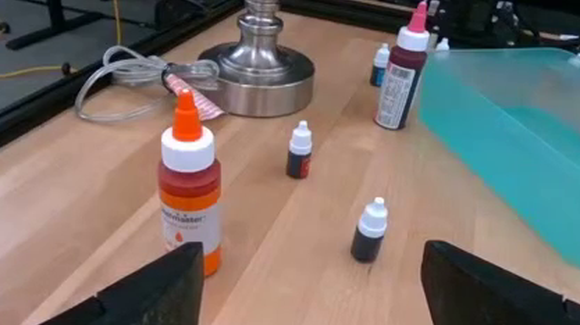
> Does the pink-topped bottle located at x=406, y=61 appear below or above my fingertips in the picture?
above
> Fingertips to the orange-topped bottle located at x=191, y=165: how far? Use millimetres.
138
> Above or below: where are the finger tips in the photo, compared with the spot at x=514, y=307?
above
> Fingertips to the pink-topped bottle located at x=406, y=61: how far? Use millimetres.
348
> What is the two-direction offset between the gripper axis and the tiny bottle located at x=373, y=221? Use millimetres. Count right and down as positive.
51, 64
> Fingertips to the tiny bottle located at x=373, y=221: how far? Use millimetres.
185
